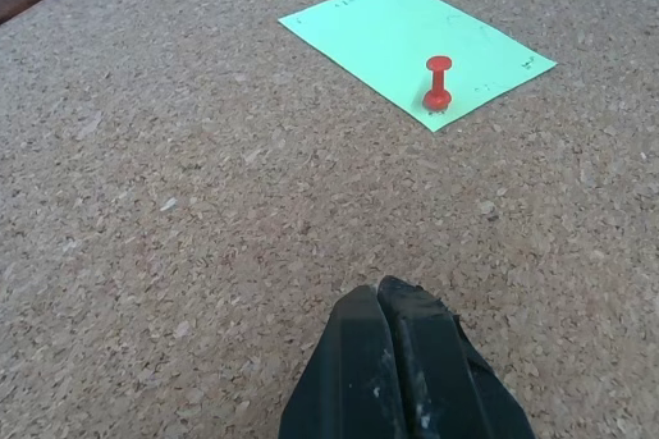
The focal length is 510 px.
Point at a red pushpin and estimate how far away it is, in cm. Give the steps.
Location: (438, 82)
Endpoints: (436, 55), (436, 111)
Apparent size = 111 - 55 = 56 px
Actual size ≈ 1.5 cm
Distance from the camera = focal length × actual size / apparent size = 510 × 1.5 / 56 = 13.7 cm
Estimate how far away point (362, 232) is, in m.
0.119
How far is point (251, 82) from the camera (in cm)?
15.4
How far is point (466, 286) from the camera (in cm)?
11.0
